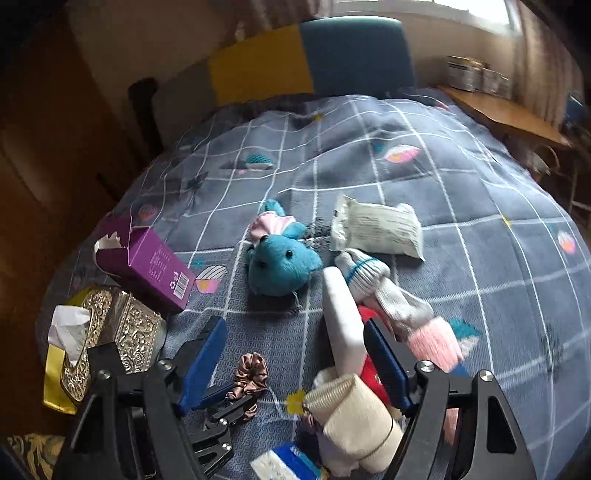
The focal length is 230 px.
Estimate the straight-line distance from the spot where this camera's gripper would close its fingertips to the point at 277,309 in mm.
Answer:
141

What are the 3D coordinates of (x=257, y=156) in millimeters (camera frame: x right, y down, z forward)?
(-88, -244, 506)

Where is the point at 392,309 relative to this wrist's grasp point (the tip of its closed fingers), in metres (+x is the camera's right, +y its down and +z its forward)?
(0.090, 0.012, 0.065)

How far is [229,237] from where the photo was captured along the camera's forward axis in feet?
1.19

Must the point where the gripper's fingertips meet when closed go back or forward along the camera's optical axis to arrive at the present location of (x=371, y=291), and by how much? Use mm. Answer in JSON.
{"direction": "forward", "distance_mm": 79}

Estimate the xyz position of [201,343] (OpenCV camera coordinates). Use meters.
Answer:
(-0.040, 0.037, 0.087)

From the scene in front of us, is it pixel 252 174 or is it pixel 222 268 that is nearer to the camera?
pixel 222 268

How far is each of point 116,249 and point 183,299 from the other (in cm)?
12.3

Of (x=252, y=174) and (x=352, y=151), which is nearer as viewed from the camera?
(x=352, y=151)

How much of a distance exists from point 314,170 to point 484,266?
1.030 ft

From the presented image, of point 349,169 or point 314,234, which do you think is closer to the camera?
point 314,234

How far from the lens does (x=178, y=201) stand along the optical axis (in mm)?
494

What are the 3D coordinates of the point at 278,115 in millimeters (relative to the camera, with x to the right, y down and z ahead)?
(-51, -454, 619)

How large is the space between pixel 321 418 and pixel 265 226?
0.23 metres

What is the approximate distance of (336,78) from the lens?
59.4 centimetres

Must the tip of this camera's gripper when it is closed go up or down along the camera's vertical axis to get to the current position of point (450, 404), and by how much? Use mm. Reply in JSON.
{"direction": "down", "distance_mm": 19}

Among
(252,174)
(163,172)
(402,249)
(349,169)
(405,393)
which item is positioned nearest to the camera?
(405,393)

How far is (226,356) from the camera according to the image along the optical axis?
24.3 centimetres

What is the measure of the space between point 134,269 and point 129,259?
13mm

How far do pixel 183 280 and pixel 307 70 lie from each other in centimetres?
77.8

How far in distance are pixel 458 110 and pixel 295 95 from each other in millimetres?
605

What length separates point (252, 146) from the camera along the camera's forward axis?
522 mm

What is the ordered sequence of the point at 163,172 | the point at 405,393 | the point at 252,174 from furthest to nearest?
the point at 163,172
the point at 252,174
the point at 405,393

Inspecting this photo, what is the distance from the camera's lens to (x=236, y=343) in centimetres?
25.1

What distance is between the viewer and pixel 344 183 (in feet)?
1.19

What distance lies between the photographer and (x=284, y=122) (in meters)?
0.60

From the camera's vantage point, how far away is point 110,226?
22.2 cm
